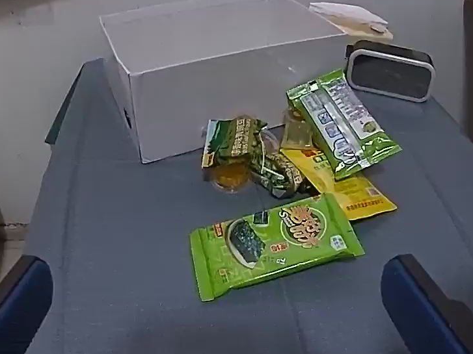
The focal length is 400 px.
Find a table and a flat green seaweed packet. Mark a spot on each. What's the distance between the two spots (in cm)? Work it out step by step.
Table: pixel (162, 310), depth ≈ 32.0 cm
Flat green seaweed packet: pixel (273, 245), depth ≈ 35.2 cm
Offset across the image ≈ 11.0 cm
Depth offset = 35.2 - 32.0 = 3.2 cm
Total distance = √(offset across the image² + depth offset²) = √(11.0² + 3.2²) = 11.5 cm
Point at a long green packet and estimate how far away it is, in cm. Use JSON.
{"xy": [341, 125], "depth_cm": 43.9}
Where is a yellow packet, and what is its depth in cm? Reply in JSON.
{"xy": [358, 197], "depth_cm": 40.1}
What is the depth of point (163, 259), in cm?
36.4
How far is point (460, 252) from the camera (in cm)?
35.1
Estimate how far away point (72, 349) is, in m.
0.286
